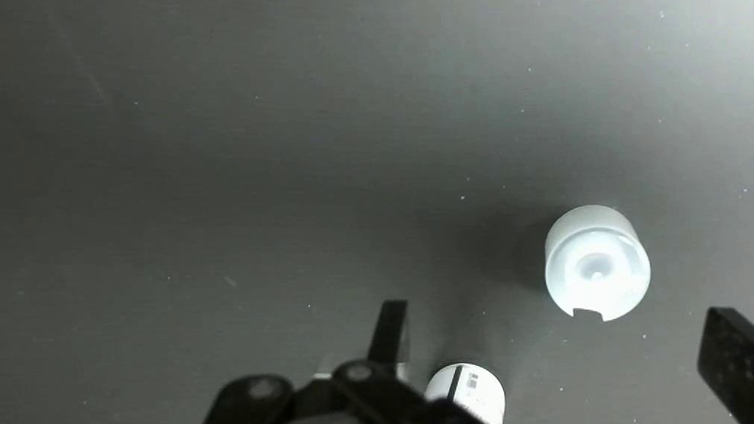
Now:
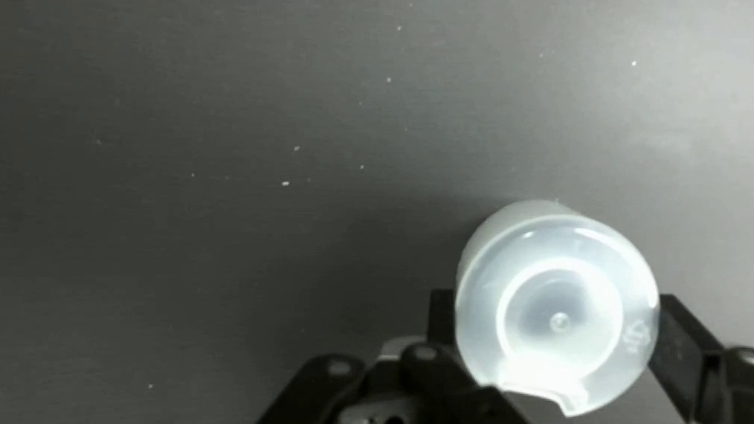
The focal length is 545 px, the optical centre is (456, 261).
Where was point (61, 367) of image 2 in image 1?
[351, 293]
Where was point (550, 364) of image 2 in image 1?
[606, 291]
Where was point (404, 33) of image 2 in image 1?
[525, 111]
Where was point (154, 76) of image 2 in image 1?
[393, 143]
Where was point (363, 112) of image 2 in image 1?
[504, 155]
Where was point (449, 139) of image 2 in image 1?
[552, 167]
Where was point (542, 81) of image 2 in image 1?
[605, 132]
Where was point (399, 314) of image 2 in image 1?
[526, 262]
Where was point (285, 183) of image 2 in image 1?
[462, 195]
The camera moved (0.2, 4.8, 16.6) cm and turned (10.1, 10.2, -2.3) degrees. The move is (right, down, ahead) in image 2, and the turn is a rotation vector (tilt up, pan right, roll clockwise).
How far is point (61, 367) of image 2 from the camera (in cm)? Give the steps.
Same point in image 1: (351, 293)
Lens distortion: small
Without the rotation = (351, 293) rotated by (-10.1, -10.2, 2.3) degrees = (238, 389)
Disparity in x = 238 − 61 = 177 px
Pixels from centre = 238 − 456 = -218 px
Depth = (focal length × move right − pixels from centre × move ahead) / disparity = (545 × 0.2 − (-218) × 16.6) / 177 = (109 − (-3618.8)) / 177 = 3727.8 / 177 = 21.1 cm
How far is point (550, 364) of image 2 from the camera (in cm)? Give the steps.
Same point in image 1: (606, 291)
Lens distortion: small
Without the rotation = (606, 291) rotated by (-10.1, -10.2, 2.3) degrees = (505, 391)
Disparity in x = 505 − 550 = -45 px
Pixels from centre = 505 − 456 = 49 px
Depth = (focal length × move right − pixels from centre × move ahead) / disparity = (545 × 0.2 − 49 × 16.6) / (-45) = (109 − 813.4) / (-45) = -704.4 / (-45) = 15.7 cm
